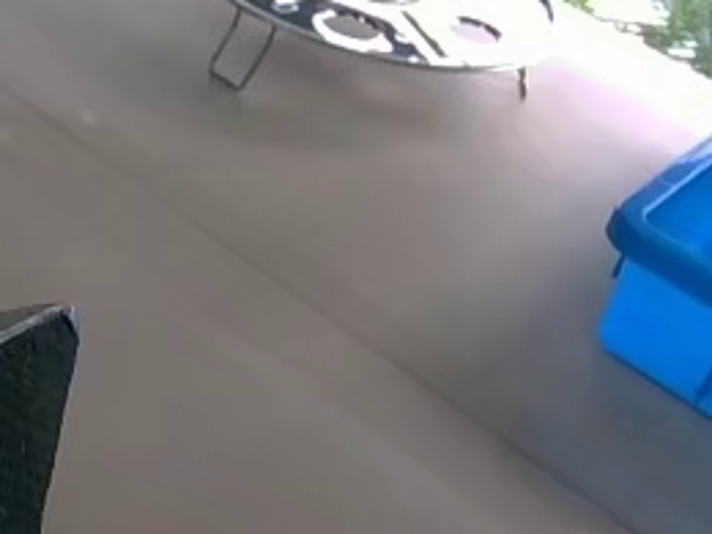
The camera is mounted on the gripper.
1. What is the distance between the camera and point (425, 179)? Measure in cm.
around 45.7 centimetres
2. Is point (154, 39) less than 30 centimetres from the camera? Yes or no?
no
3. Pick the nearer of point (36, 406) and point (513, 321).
point (36, 406)
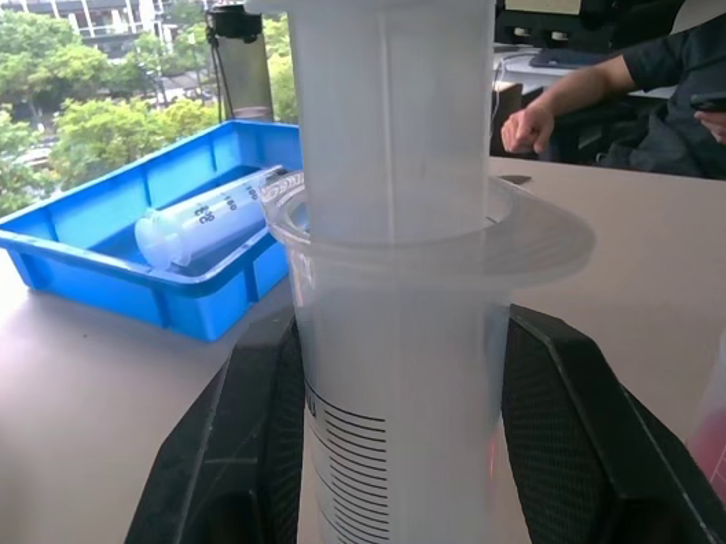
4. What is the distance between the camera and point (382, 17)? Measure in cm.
around 6.8 centimetres
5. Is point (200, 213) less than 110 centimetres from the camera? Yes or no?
yes
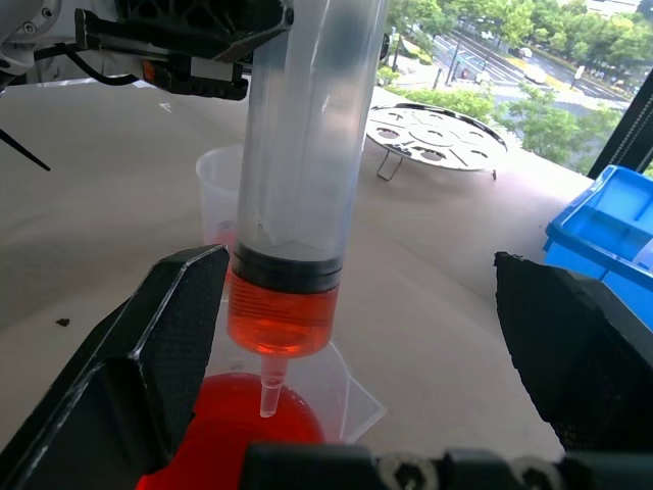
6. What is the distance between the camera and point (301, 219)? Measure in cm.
around 12.4 centimetres
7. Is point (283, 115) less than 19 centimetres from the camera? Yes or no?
yes
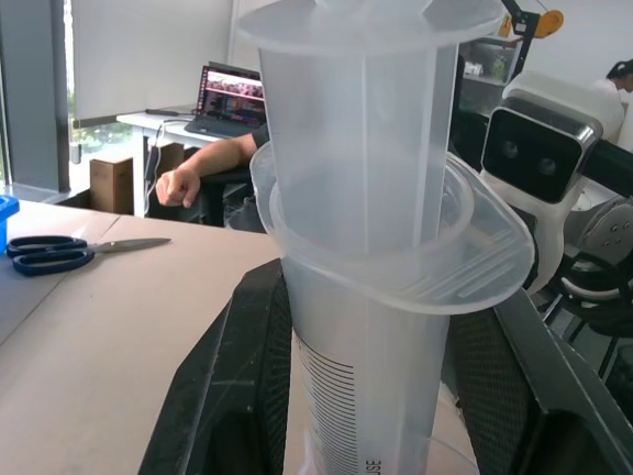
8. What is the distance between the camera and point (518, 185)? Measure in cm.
around 18.5 centimetres
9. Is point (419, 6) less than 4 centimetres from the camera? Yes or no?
no
